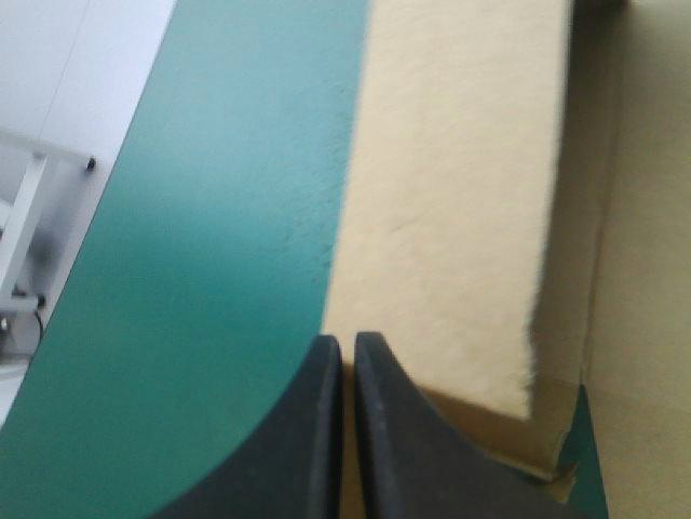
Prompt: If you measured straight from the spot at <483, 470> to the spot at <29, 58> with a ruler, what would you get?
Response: 2.35 meters

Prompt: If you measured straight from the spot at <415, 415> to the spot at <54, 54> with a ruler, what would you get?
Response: 2.20 meters

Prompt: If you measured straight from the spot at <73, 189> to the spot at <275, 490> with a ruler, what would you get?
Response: 1.84 meters

